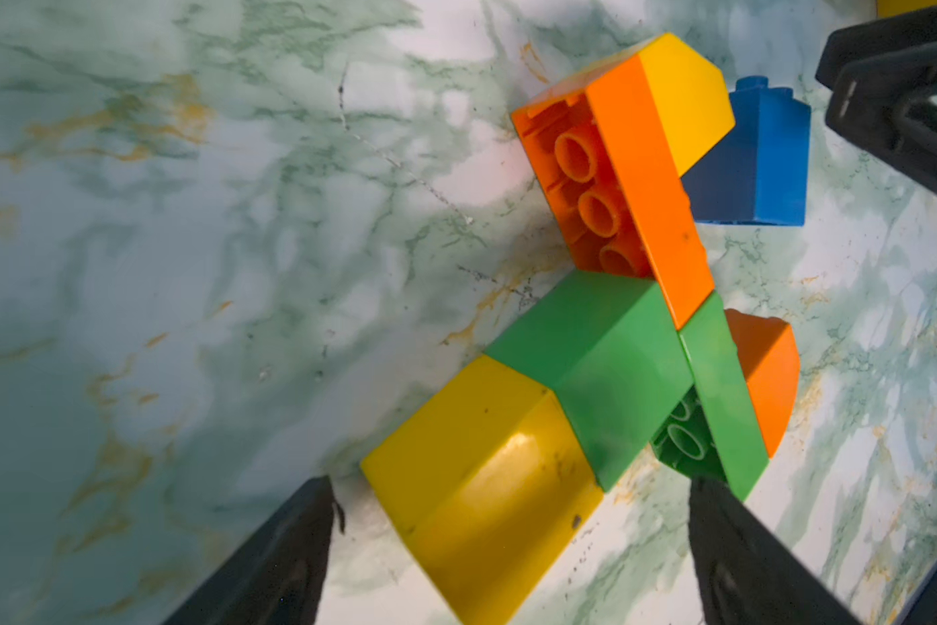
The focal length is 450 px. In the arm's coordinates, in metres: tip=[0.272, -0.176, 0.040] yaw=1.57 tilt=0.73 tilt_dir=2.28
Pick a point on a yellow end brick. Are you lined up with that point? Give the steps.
Yellow end brick: pixel (478, 497)
Spot straight below the gripper: (502, 502)
Offset right in the picture: about -0.005 m
Offset up in the picture: about 0.002 m
Picture right, in the arm's axes = (cos(yaw), sin(yaw)) = (cos(1.57), sin(1.57)) = (0.001, 1.000)
Picture up, in the arm's axes = (-sin(yaw), cos(yaw)) = (-1.000, 0.001)
Move = offset right * picture right + offset up * picture up = -0.005 * (0.001, 1.000) + 0.002 * (-1.000, 0.001) = (-0.002, -0.005) m
Target = tip + move = (0.272, -0.176) + (-0.002, -0.005) = (0.270, -0.181) m
Length of the move = sqrt((-0.002)^2 + (-0.005)^2) = 0.005 m
Lined up (within 0.02 m)? 0.005 < 0.02, so yes
